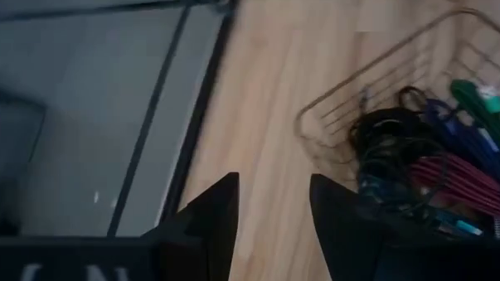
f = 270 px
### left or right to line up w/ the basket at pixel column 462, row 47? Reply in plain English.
To center on the basket at pixel column 462, row 47, the arm must translate right.

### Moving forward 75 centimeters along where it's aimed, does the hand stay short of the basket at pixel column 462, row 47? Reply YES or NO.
NO

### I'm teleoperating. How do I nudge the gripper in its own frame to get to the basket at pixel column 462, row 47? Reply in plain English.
In the gripper's frame, the offset from the fingertips to the basket at pixel column 462, row 47 is 28.3 centimeters to the right, 5.3 centimeters up and 30.3 centimeters forward.

